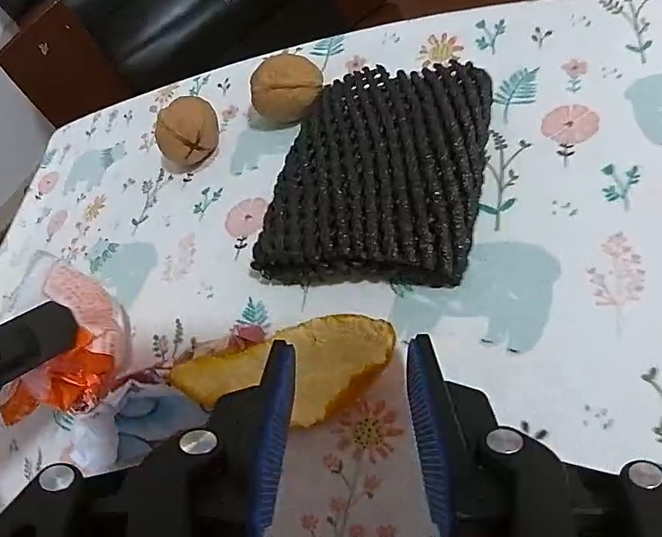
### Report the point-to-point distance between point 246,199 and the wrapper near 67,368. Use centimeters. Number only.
10.9

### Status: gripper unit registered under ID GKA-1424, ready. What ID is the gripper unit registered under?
GKA-1424

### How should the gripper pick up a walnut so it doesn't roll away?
Close slowly around its middle.

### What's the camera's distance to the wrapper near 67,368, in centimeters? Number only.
15.2

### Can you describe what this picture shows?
A black two-fingered gripper reaches over a table with an animal and flower pattern, where there are two walnuts, a dark woven item, a piece of orange-yellow peel and some crumpled wrappers.

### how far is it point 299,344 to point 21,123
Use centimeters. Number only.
175.3

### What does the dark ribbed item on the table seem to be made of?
Woven cord or straw-like strands

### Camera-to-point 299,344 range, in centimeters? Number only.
14.9

